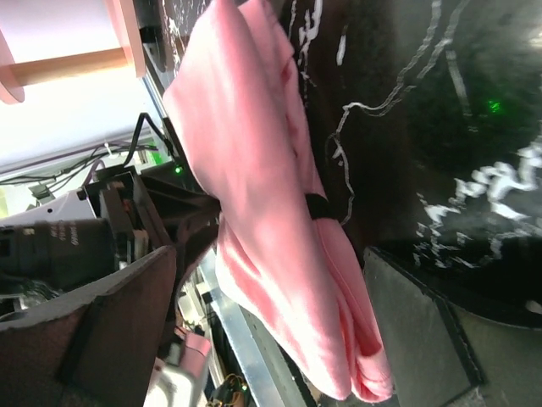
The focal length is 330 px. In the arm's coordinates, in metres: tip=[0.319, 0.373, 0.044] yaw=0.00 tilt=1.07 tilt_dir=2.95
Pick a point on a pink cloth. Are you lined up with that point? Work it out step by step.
Pink cloth: at (289, 267)
Where the gripper would land, going straight down: (288, 242)
Error right in the picture ≈ 0.007 m
Error up in the picture ≈ -0.008 m
Picture right, in the arm's axes = (cos(yaw), sin(yaw)) = (cos(0.00), sin(0.00)) = (1.000, 0.000)
Picture up, in the arm's axes = (-sin(yaw), cos(yaw)) = (0.000, 1.000)
Move = error right × picture right + error up × picture up = 0.007 × (1.000, 0.000) + (-0.008) × (0.000, 1.000) = (0.007, -0.008) m
New position = tip + move = (0.319, 0.373) + (0.007, -0.008) = (0.326, 0.365) m
Distance to move = √(0.007² + (-0.008)²) = 0.011 m
Lined up (within 0.02 m)? 0.011 < 0.02, so yes
